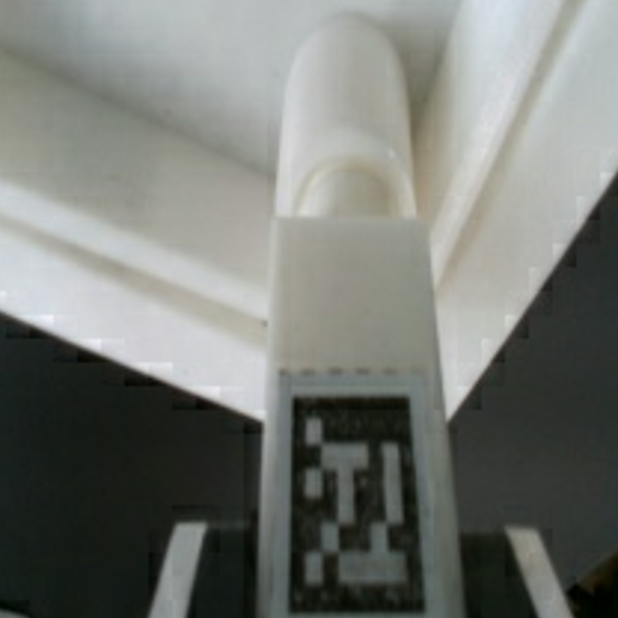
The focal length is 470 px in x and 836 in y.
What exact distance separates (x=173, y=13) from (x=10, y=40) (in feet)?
0.141

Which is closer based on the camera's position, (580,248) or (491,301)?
(491,301)

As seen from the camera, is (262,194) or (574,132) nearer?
(574,132)

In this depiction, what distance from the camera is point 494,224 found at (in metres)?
0.109

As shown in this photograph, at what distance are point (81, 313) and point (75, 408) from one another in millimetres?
88

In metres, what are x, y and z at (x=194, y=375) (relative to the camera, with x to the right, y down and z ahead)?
(-0.032, 0.011, 0.134)

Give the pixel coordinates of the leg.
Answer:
[355, 340]

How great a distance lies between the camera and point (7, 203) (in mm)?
112

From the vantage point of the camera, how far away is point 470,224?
11.0 cm

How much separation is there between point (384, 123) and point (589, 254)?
85mm

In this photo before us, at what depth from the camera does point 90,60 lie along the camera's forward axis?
0.124m

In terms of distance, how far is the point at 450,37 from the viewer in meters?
0.116

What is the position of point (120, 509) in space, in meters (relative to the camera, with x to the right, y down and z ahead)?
(-0.095, 0.057, 0.241)

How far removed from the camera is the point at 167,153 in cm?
12.8

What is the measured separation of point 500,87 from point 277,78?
0.183ft

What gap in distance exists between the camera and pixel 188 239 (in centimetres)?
12.1

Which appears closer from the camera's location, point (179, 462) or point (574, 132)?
point (574, 132)

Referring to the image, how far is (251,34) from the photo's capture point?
0.389 ft
